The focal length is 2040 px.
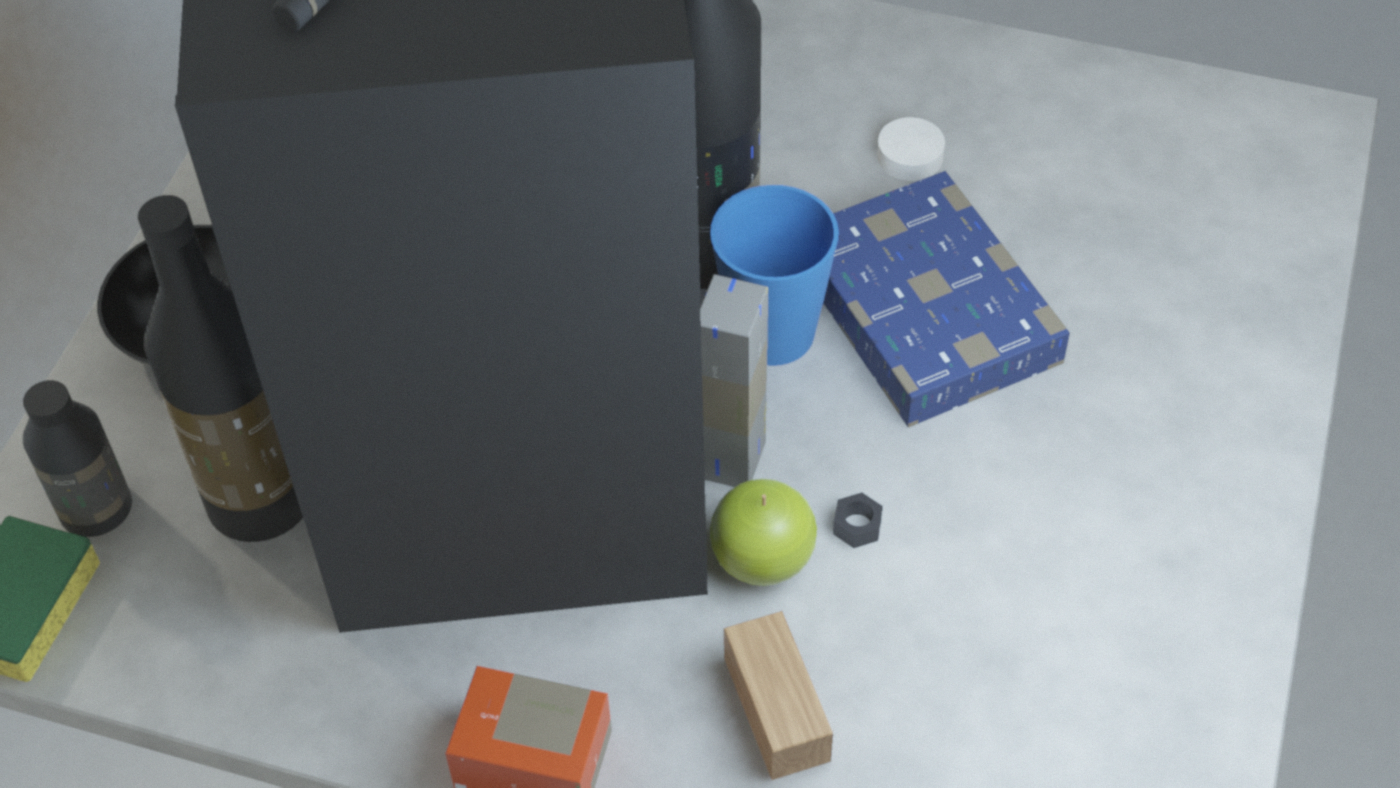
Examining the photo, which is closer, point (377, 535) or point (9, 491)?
point (377, 535)

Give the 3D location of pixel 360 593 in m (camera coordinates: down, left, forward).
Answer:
(0.132, 0.224, 1.345)

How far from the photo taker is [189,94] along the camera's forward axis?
985 mm

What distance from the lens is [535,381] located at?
46.62 inches

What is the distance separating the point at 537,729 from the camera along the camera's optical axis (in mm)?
1277

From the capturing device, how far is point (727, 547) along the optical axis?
1.360 m

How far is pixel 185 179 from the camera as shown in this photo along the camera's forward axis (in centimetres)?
163.6

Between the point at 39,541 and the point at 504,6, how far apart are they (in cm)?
59.3

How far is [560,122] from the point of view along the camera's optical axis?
1.018 metres

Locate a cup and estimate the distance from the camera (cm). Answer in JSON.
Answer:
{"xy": [779, 248], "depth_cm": 150.7}

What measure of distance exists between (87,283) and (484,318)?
1632 mm

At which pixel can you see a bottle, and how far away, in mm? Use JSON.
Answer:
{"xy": [74, 461], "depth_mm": 1363}

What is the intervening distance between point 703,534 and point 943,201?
37.6cm

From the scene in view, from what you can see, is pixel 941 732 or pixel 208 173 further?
pixel 941 732

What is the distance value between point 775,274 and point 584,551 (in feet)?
0.992

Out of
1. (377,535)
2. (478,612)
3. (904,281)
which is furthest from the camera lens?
(904,281)

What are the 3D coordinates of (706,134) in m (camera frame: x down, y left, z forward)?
(-0.181, -0.005, 1.424)

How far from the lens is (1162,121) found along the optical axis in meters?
1.657

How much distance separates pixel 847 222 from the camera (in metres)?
1.546
